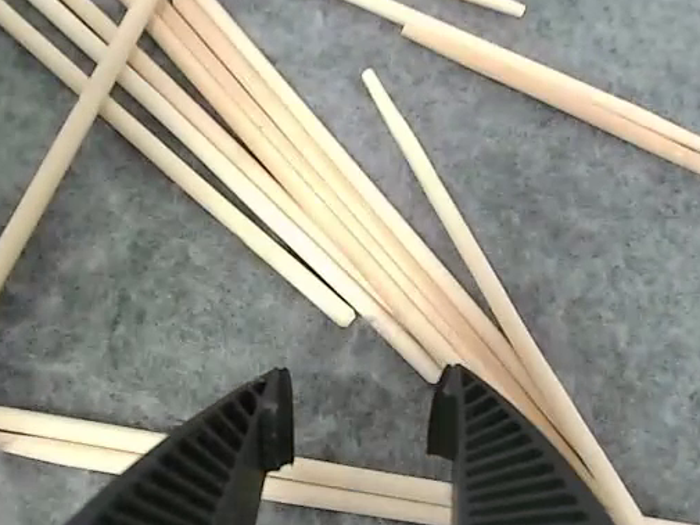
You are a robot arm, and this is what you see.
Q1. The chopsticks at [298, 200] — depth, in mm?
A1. 175

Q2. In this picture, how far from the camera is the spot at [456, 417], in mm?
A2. 112

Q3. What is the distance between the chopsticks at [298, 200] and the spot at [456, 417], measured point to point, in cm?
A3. 8.5

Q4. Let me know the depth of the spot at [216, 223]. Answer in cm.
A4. 17.5

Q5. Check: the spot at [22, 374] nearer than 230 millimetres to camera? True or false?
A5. true

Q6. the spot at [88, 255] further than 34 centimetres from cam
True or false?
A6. false

